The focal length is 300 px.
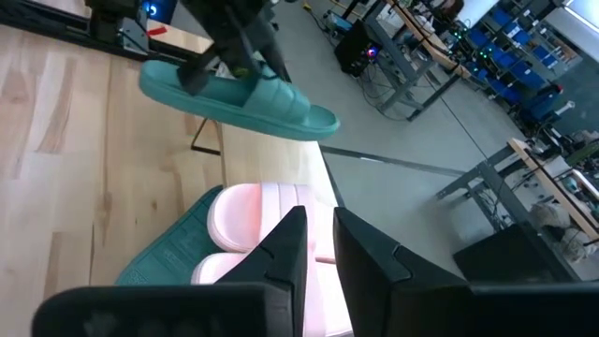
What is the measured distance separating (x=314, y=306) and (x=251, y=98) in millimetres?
237

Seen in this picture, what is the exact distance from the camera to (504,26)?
502.3 centimetres

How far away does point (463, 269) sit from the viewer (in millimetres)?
2364

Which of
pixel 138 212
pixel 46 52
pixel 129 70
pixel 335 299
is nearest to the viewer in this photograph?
pixel 335 299

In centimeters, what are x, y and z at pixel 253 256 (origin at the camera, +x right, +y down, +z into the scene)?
(-1.0, 2.0, 6.9)

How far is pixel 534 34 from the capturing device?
4991 millimetres

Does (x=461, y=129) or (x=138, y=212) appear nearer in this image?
(x=138, y=212)

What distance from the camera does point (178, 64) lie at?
0.718 metres

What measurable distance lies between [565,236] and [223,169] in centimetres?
291.6

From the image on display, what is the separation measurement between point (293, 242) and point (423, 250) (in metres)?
2.505

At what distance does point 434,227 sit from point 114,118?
260.8 cm

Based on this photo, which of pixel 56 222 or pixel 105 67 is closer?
pixel 56 222

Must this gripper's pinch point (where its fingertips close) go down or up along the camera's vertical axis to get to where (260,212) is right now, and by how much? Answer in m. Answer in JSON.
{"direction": "down", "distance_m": 0.035}

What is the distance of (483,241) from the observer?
229.0cm

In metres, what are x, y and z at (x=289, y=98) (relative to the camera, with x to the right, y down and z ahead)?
(-0.010, -0.085, 0.379)

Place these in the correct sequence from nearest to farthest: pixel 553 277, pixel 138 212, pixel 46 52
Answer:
pixel 138 212, pixel 46 52, pixel 553 277

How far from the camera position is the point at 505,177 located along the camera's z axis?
2.732 meters

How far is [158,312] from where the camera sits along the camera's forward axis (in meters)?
0.035

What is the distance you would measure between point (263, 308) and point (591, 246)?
3.159m

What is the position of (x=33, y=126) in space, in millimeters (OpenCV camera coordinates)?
(-408, -62, 466)

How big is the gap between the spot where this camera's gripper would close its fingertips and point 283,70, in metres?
0.311

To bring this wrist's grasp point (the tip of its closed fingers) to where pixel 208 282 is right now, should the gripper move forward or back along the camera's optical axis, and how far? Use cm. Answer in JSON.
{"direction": "forward", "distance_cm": 17.9}

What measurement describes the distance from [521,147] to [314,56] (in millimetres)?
2208

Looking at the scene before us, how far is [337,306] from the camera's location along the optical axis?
0.332m

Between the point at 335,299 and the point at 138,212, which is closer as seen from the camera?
the point at 335,299

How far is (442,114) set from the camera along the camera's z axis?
469.8 cm

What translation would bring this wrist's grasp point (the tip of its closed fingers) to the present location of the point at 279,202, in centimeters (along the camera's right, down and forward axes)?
(-3.3, 2.5, 26.4)
